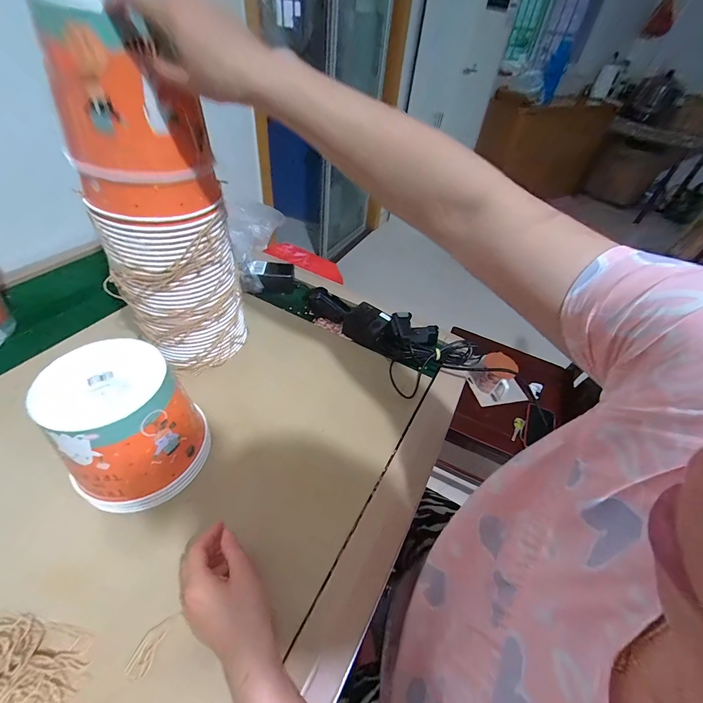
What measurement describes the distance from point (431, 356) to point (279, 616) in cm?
45.4

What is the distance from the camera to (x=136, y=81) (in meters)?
0.331

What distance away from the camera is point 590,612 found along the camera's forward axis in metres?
0.216

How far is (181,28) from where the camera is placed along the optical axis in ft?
0.903

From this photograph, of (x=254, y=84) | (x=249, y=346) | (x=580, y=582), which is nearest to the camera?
(x=580, y=582)

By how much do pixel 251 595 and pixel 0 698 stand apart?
212mm

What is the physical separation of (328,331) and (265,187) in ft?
3.356

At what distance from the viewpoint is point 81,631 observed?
343 mm

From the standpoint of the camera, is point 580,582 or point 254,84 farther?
point 254,84

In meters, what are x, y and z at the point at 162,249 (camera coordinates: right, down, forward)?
(-0.241, -0.131, 0.436)

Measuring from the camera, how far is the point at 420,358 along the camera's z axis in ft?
2.106

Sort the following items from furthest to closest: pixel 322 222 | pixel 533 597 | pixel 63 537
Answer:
pixel 322 222
pixel 63 537
pixel 533 597

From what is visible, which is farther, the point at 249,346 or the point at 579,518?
the point at 249,346

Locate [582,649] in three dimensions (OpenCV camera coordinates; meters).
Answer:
(0.142, 0.182, 0.209)

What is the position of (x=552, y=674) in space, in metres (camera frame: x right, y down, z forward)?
(0.128, 0.206, 0.218)

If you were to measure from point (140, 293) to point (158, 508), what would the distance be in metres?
0.288

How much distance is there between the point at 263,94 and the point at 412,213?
16.2 centimetres

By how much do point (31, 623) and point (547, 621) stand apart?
47.6 cm

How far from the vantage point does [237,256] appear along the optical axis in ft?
2.363

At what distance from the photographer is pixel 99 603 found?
0.360 meters

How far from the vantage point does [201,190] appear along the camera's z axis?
0.425m

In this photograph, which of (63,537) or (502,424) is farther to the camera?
(502,424)

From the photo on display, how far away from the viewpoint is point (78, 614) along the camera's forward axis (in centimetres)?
35.2
